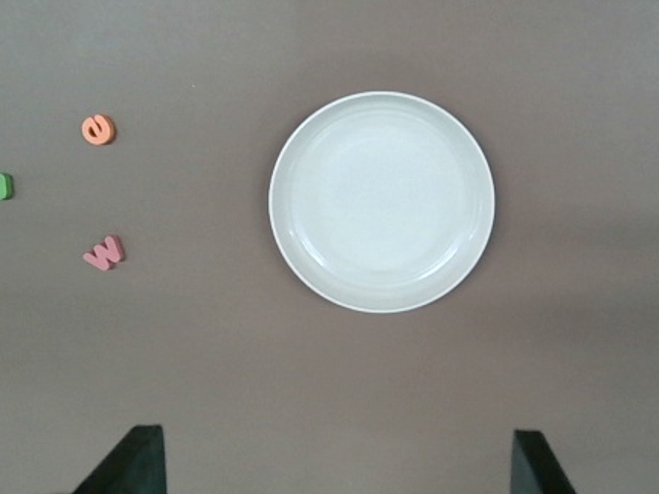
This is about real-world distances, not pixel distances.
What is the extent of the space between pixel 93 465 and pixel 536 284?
1.606 feet

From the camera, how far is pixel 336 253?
0.550 metres

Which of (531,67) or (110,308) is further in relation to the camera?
(110,308)

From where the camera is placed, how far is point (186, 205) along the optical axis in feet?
1.832

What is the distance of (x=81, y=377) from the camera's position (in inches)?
24.25

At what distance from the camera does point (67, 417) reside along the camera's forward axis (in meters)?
0.629

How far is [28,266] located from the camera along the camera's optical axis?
1.934 ft

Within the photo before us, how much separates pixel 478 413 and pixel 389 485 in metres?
0.122

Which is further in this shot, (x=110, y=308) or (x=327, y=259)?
(x=110, y=308)

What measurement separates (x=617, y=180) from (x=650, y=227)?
5.6 cm

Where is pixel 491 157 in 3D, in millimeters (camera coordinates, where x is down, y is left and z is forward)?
(-80, -146, 518)

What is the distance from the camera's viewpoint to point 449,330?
0.564 metres

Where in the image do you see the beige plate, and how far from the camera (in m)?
(382,203), 0.535 m

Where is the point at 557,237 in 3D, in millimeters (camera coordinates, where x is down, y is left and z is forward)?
(-9, -211, 530)

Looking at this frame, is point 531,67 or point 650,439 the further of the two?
point 650,439

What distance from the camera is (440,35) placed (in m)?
0.497

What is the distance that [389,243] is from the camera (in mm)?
544

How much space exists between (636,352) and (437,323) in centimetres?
19.7
